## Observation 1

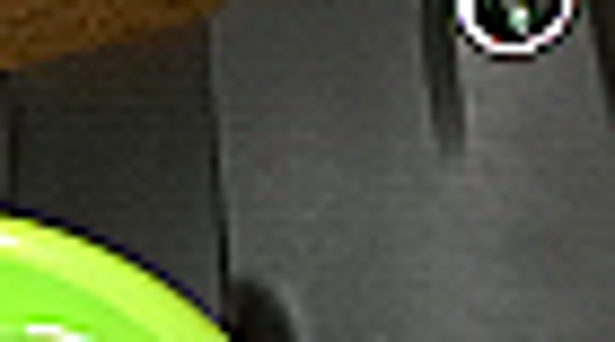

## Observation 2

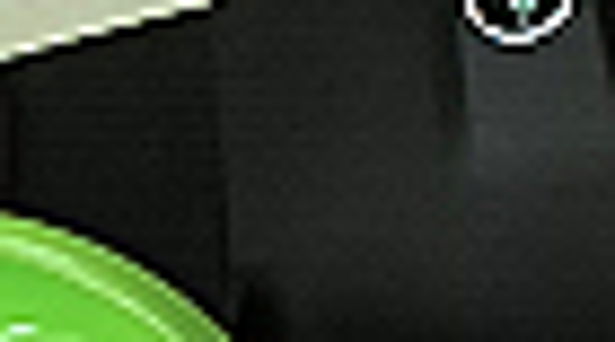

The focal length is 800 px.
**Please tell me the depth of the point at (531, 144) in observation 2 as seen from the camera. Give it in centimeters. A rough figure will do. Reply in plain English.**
That's 43 centimetres.

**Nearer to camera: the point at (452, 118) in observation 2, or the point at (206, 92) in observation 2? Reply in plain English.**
The point at (452, 118) in observation 2 is closer.

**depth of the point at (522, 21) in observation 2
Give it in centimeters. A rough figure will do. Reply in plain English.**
I'd estimate 44 centimetres.

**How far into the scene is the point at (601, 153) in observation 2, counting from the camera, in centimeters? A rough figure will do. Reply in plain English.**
Roughly 42 centimetres from the viewpoint.

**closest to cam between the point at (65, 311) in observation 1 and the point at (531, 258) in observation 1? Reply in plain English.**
It's the point at (65, 311) in observation 1.

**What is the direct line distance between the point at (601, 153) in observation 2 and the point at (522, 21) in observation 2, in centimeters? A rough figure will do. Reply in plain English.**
Approximately 8 centimetres.

